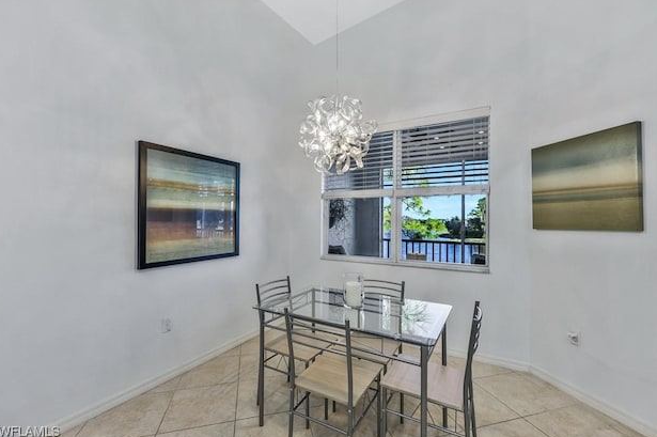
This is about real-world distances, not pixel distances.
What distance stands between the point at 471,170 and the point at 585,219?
107 cm

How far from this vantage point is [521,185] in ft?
9.19

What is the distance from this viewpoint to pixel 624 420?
6.75ft

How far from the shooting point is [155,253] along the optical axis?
8.06 feet

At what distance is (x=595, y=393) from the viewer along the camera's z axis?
226 centimetres

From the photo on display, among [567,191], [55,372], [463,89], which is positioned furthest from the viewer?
[463,89]

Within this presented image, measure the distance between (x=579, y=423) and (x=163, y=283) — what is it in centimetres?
331

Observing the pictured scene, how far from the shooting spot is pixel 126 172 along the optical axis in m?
2.27

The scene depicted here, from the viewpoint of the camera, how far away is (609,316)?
86.4 inches

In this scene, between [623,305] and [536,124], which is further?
[536,124]

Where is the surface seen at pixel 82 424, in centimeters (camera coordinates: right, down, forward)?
(-167, 140, 202)

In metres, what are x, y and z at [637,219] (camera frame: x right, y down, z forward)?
(2.08, 0.01, 2.01)

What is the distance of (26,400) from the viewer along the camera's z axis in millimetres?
1803

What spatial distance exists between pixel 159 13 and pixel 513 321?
4200 millimetres

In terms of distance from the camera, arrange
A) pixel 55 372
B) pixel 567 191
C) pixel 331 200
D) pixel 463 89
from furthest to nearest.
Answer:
pixel 331 200 > pixel 463 89 > pixel 567 191 > pixel 55 372

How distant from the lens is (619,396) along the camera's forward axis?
212 cm

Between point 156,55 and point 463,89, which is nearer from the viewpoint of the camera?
point 156,55

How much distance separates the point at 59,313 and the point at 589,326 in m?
3.81

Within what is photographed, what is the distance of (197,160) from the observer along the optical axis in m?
2.80

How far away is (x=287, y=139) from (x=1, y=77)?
273 cm

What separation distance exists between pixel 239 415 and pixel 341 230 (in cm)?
234

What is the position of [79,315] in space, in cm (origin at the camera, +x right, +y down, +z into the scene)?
(-170, 66, 203)

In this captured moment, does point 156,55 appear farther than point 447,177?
No
